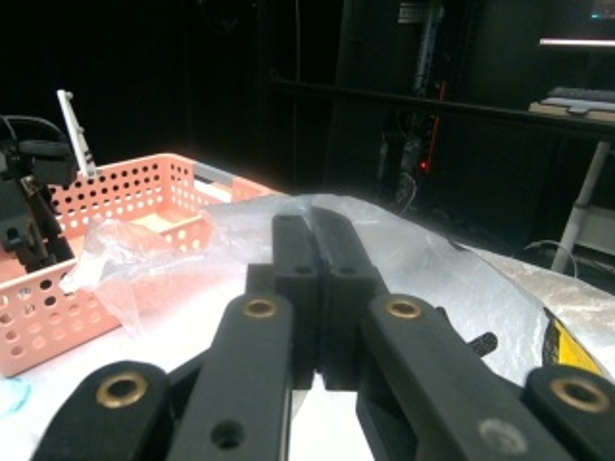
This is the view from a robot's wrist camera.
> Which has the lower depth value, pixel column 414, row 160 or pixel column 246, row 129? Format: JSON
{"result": "pixel column 246, row 129"}
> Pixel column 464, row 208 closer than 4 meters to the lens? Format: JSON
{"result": true}
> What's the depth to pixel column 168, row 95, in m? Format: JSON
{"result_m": 1.37}
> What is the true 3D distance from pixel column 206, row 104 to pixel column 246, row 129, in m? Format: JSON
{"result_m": 0.18}
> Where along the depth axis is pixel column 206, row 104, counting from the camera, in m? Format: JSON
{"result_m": 1.49}
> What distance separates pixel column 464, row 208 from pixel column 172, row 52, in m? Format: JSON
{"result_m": 1.35}
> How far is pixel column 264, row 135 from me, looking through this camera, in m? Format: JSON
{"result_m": 1.48}
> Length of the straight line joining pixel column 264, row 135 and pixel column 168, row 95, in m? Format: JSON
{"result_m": 0.35}
